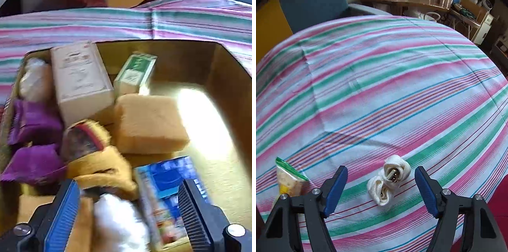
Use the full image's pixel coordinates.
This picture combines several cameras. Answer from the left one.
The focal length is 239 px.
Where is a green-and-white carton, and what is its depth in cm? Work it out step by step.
Pixel: (135, 74)
Edges: (119, 71), (148, 81)
Size in pixels = √((148 - 119)² + (81 - 71)²) = 31 px
True size ≈ 3.6 cm
Depth = focal length · true size / size in pixels = 239 · 3.6 / 31 = 27.8 cm
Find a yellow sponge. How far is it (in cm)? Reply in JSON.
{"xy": [149, 123], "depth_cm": 22.1}
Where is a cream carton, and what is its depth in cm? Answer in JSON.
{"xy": [81, 82], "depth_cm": 23.1}
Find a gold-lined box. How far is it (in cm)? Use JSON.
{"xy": [249, 160], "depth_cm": 24.5}
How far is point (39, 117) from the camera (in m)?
0.23
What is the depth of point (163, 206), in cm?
17.7
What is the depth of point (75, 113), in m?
0.23
